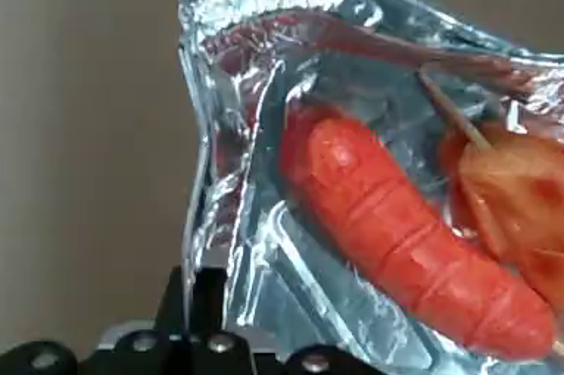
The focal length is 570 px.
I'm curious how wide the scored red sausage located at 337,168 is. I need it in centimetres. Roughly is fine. 3 centimetres
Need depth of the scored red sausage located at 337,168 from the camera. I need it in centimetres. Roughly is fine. Close to 16 centimetres.
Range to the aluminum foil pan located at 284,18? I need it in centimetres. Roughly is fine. It's about 14 centimetres away.
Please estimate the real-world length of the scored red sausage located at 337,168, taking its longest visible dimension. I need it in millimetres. It's 95 millimetres long.
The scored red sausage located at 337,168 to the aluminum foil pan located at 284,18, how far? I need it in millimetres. Straight line: 46 millimetres.
